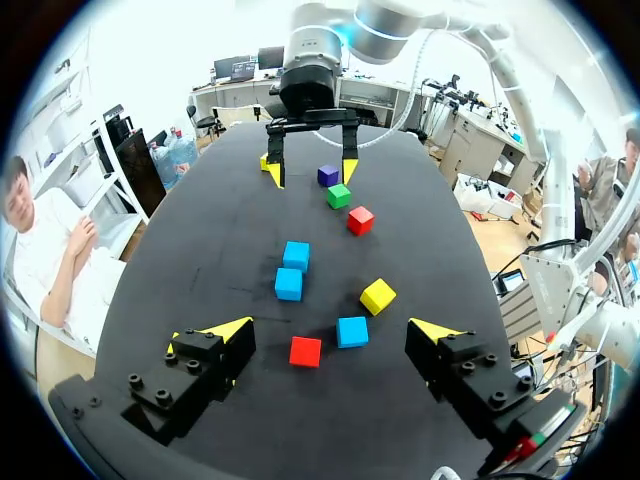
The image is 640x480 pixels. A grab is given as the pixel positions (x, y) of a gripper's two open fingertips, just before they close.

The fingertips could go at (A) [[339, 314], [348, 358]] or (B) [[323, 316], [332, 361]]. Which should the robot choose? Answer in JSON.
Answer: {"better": "A", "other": "slips"}

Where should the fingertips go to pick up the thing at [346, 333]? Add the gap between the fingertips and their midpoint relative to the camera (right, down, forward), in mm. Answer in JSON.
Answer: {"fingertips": [[327, 336], [371, 333]], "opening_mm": 54, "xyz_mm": [24, 108, 234]}

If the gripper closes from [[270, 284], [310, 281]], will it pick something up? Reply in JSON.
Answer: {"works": true}

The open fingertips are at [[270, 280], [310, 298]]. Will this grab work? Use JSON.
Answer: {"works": true}

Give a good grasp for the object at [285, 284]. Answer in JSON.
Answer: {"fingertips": [[271, 287], [309, 289]]}

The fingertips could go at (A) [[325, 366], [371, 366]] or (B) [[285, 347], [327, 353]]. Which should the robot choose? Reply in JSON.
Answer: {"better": "B", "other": "misses"}

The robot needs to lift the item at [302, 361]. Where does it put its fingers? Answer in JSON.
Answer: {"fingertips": [[283, 351], [329, 356]]}

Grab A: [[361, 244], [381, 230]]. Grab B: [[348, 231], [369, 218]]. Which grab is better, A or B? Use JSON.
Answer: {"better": "B", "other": "misses"}

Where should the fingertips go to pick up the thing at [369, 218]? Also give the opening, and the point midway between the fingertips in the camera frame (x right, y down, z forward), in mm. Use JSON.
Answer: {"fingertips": [[346, 213], [372, 238]], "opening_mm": 66, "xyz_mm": [49, -33, 345]}

